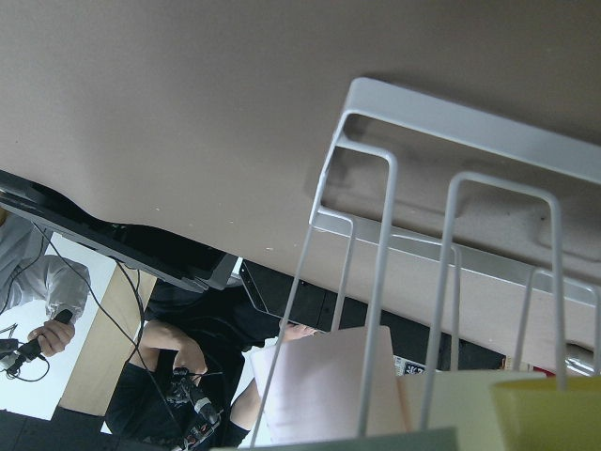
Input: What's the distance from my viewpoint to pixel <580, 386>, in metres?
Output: 0.162 m
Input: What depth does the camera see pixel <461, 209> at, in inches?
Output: 9.0 in
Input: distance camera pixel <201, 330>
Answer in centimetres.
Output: 153.3 cm
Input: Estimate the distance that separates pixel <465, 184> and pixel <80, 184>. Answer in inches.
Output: 12.4 in
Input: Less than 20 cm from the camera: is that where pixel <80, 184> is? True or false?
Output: false
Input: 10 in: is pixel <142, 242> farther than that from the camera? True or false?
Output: true
